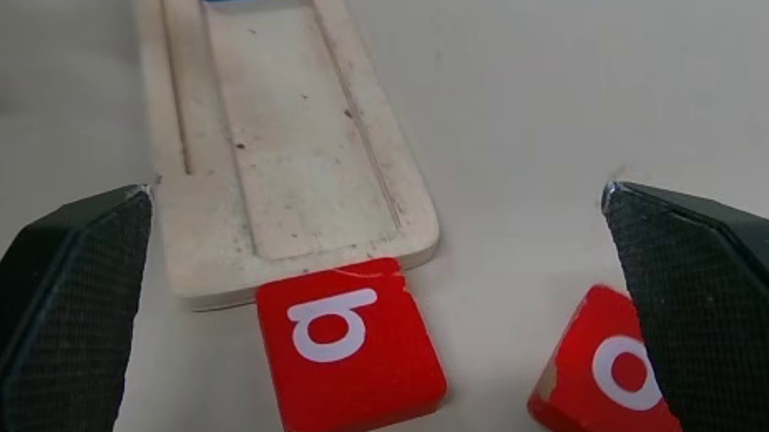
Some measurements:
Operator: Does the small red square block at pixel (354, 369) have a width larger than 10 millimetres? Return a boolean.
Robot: true
